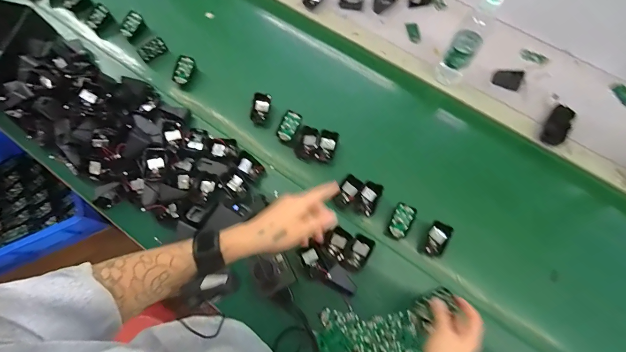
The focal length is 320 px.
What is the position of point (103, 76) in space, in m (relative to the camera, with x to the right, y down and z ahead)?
(-0.493, -0.234, 0.755)

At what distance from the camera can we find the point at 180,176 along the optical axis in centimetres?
68.8

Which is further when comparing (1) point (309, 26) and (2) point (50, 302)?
(1) point (309, 26)

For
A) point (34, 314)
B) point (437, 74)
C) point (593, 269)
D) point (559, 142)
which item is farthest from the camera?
point (437, 74)

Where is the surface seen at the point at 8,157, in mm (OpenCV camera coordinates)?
(-992, -59, 1044)

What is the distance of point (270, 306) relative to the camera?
0.64 m

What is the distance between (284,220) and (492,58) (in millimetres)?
705

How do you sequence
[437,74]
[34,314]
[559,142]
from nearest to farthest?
[34,314] → [559,142] → [437,74]

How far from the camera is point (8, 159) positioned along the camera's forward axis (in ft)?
3.43

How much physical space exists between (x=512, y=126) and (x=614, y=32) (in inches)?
15.44

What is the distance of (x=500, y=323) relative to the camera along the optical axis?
0.66m

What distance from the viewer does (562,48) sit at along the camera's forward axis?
0.89m

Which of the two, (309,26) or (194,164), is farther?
(309,26)

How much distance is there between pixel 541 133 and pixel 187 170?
2.623ft

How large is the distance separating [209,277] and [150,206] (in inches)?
14.07

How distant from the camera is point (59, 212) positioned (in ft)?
3.34

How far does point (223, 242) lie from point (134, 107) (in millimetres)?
515

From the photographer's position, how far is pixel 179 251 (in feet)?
1.36

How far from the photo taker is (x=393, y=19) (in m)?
0.87

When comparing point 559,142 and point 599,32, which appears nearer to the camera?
point 559,142

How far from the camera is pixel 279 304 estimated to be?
0.63m

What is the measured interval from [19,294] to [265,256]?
0.38 meters

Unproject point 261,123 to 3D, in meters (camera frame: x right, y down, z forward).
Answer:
(-0.123, -0.125, 0.768)
